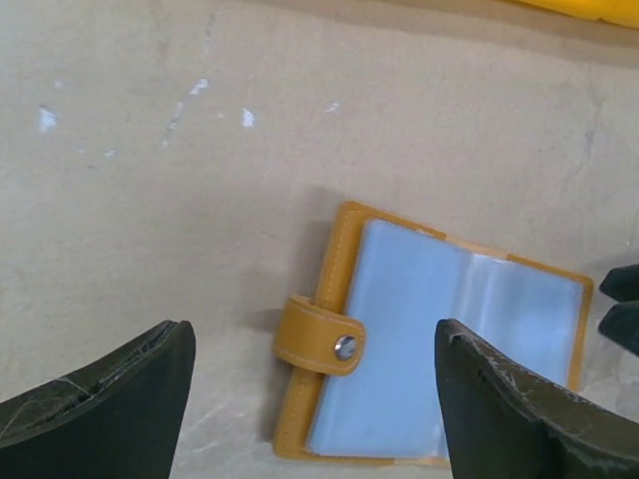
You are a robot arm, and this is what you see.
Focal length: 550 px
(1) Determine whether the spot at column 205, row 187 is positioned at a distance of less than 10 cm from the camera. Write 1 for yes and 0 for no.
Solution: 0
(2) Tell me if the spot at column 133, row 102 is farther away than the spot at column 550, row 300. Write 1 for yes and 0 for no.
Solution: 0
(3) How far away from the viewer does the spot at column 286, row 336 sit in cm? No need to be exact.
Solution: 20 cm
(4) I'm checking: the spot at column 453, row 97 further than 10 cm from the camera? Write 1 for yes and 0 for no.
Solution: 1
